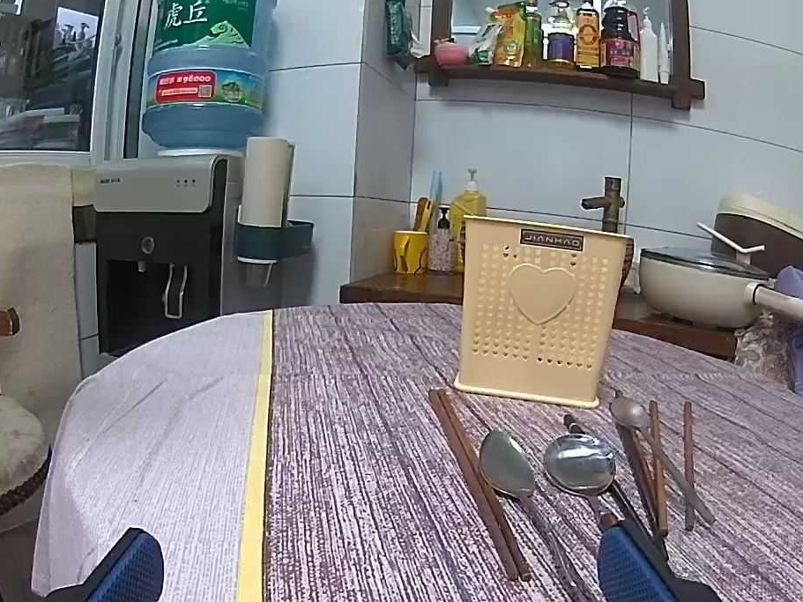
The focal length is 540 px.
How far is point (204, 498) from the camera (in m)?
0.279
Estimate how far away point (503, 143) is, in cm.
132.4
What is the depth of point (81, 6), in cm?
86.3
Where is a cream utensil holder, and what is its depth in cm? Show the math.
Pixel: (538, 286)
Edge pixels: (462, 301), (612, 322)
Apparent size = sqrt((612 - 462)**2 + (322 - 301)**2) = 151 px
Physical size ~ 13.1 cm
Distance = focal length * physical size / apparent size = 540 * 13.1 / 151 = 46.8 cm
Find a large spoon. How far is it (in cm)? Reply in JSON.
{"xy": [503, 461], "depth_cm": 31.2}
